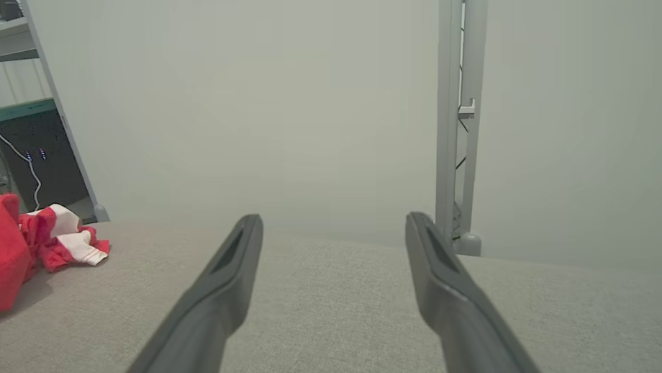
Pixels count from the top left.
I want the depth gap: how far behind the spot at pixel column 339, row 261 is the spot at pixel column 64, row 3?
The offset in depth of the spot at pixel column 64, row 3 relative to the spot at pixel column 339, row 261 is 374mm.
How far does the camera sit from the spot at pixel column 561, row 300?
From the viewpoint of this photo, the spot at pixel column 561, row 300 is 337mm away.
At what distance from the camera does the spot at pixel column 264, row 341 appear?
The range from the camera to the spot at pixel column 264, row 341 is 308mm.
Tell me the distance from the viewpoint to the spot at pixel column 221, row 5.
The spot at pixel column 221, row 5 lies at roughly 675mm from the camera.
